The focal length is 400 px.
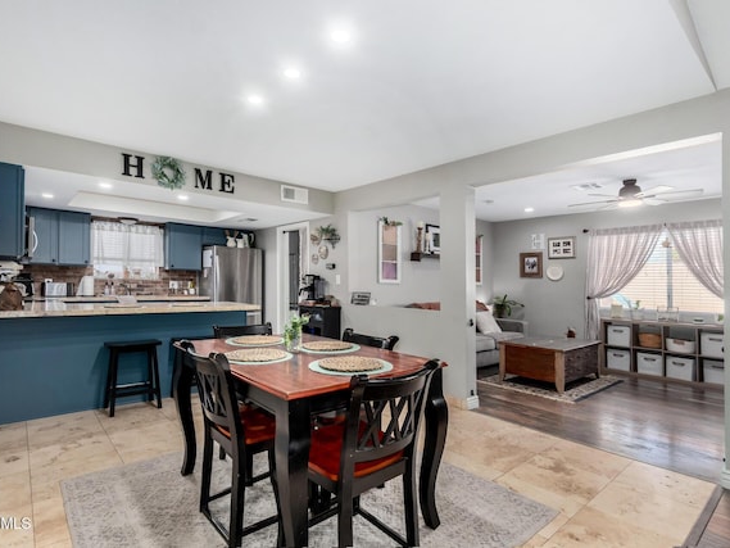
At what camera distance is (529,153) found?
3.49 m

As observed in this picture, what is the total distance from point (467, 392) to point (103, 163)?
4.00m

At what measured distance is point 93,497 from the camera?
2.15m

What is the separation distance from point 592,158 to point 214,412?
3193mm

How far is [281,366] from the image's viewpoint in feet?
6.46

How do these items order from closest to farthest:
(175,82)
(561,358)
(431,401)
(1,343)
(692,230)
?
(431,401) → (175,82) → (1,343) → (561,358) → (692,230)

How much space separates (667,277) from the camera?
571cm

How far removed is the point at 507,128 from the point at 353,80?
1442mm

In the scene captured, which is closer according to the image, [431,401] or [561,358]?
[431,401]

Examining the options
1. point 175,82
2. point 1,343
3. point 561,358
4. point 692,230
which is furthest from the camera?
point 692,230

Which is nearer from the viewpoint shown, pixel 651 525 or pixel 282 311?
pixel 651 525

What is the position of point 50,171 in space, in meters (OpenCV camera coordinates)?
(-2.67, -0.87, 3.26)

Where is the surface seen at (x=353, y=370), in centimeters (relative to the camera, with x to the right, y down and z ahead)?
(-6, 45, 185)

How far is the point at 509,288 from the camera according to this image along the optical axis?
7.48m

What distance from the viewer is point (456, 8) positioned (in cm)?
178

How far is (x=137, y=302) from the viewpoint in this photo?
5.62m

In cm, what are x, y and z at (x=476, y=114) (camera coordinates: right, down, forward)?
(81, -116, 293)

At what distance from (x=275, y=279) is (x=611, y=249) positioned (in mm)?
5279

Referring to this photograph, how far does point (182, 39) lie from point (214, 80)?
42 cm

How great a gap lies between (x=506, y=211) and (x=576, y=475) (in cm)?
464

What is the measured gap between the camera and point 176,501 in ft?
7.04

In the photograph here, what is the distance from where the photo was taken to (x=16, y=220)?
307cm

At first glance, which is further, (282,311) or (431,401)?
(282,311)
